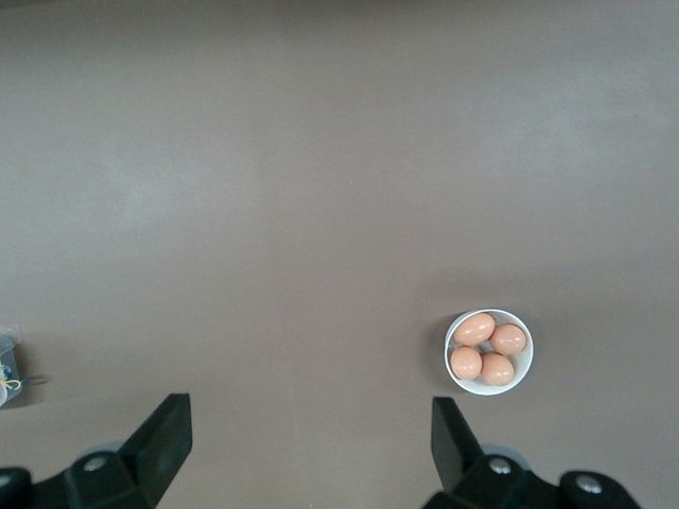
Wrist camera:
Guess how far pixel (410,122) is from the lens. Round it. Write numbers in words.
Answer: fifty-five centimetres
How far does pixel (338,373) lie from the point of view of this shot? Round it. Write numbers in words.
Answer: fifty-nine centimetres
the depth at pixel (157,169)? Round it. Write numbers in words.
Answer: fifty-six centimetres
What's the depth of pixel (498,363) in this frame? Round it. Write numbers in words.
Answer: fifty-four centimetres
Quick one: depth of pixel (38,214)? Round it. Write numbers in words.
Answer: fifty-seven centimetres
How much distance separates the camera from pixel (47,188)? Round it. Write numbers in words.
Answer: fifty-six centimetres
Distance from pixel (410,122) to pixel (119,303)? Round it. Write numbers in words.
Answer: forty-eight centimetres
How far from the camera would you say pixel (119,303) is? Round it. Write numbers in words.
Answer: fifty-eight centimetres
